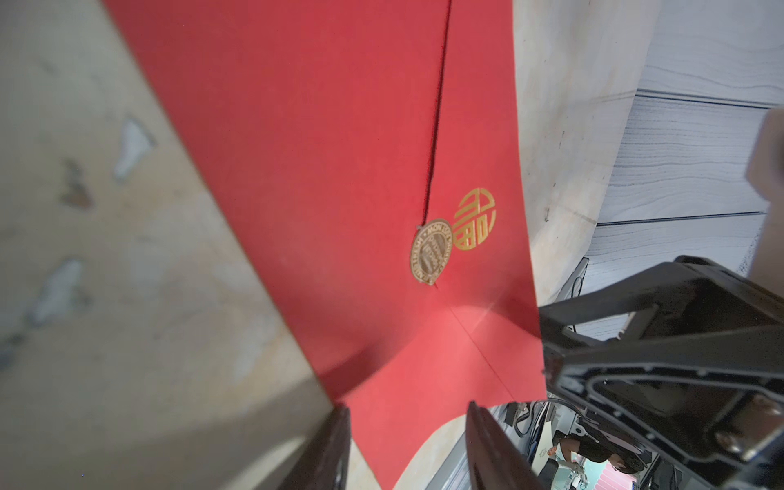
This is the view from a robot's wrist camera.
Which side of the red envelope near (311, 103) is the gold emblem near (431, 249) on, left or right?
right
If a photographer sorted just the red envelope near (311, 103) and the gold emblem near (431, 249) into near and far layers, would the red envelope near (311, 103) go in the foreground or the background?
the foreground
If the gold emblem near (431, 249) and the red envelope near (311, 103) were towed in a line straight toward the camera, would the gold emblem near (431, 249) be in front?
no
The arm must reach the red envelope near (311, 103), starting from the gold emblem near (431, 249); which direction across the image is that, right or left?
left
